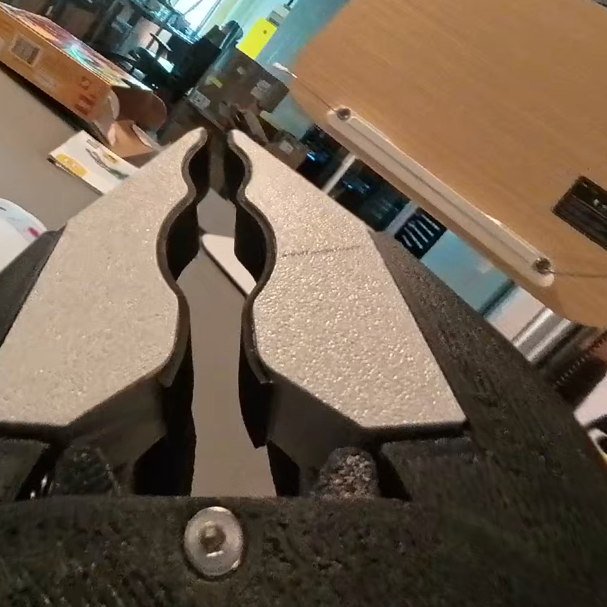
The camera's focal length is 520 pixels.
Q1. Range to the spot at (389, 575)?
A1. 2.2 inches

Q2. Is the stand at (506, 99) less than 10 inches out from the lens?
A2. nope

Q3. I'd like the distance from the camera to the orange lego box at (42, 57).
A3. 16.8 inches

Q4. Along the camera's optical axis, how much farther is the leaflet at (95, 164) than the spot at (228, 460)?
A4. 5.6 inches

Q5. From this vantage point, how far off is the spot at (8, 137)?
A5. 13.2 inches

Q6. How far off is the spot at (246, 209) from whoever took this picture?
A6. 3.9 inches

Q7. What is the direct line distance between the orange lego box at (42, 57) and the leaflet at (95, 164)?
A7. 5.3 inches

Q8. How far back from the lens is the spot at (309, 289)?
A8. 3.4 inches

